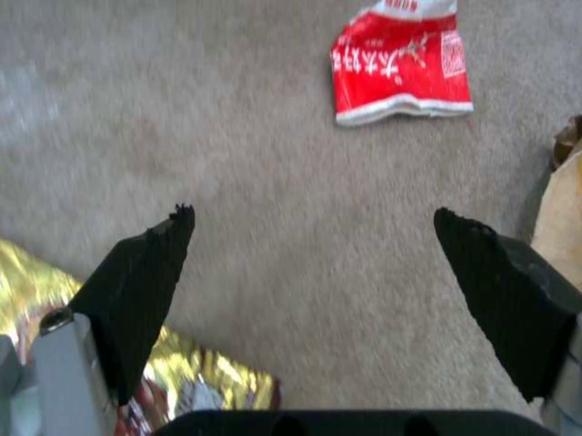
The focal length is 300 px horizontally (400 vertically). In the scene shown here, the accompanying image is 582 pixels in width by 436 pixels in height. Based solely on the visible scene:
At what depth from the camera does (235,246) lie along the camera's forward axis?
0.686 ft

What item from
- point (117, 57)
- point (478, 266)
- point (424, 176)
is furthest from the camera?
point (424, 176)

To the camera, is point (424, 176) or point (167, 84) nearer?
point (167, 84)

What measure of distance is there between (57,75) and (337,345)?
0.257m

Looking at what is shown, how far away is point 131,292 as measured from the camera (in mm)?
79

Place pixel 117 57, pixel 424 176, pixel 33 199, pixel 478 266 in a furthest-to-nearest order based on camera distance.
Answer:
pixel 424 176 > pixel 117 57 > pixel 33 199 > pixel 478 266

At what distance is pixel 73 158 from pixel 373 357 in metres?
0.233

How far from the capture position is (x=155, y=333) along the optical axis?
0.304 ft

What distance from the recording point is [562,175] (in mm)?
260

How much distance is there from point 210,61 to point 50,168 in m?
0.138

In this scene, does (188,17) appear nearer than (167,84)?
No

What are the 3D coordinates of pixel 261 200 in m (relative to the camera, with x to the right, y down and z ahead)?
(-0.023, -0.011, 0.226)

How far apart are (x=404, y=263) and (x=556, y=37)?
414mm

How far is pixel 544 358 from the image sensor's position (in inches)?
2.91

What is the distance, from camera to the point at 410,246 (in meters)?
0.243

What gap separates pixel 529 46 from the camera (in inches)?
15.78

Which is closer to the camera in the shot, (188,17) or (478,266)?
(478,266)

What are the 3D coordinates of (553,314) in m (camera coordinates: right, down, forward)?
(0.063, 0.017, 0.071)

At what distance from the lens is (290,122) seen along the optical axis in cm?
26.0

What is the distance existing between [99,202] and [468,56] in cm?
40.9

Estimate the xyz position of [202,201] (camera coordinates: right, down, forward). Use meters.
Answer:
(-0.065, -0.010, 0.215)

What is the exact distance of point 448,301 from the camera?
0.232 meters

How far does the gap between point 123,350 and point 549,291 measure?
4.26 inches
